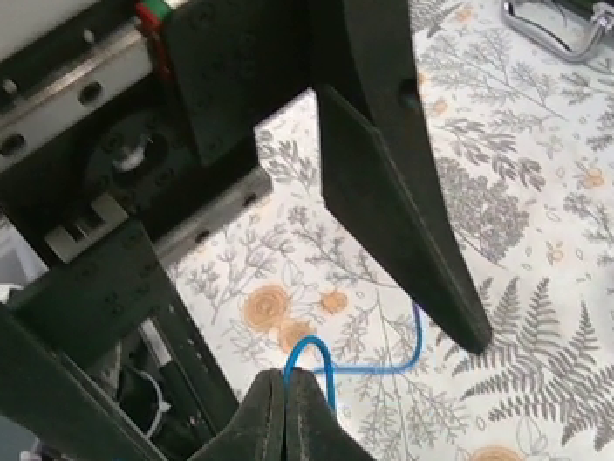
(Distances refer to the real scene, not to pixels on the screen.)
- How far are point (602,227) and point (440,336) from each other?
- 13.2 cm
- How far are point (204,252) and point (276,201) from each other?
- 7.5 cm
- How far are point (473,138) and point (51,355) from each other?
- 45.4 cm
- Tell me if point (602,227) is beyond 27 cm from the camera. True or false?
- true
